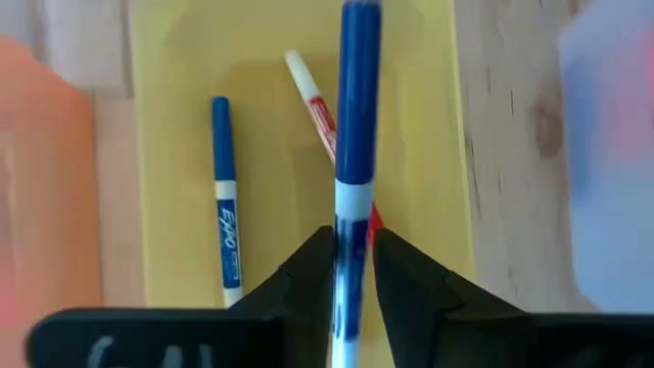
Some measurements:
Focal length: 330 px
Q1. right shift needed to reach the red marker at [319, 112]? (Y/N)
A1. N

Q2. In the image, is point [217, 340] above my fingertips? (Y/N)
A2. N

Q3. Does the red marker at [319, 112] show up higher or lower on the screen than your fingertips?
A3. higher

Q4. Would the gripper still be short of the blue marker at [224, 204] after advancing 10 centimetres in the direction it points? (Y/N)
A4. N

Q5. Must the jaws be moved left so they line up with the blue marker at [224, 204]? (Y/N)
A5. Y

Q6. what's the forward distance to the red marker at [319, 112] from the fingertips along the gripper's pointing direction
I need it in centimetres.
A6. 8.7 centimetres

